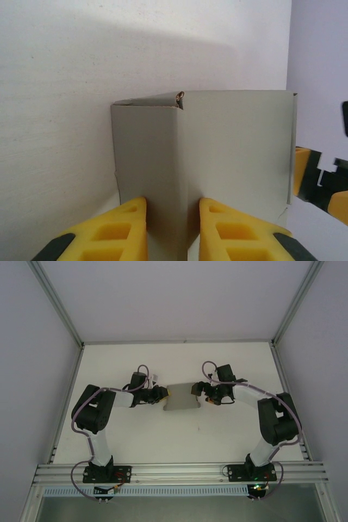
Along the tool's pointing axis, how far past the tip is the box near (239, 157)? 2.2 centimeters
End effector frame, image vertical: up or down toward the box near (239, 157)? up
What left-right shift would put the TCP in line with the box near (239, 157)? 3.2 centimeters to the right
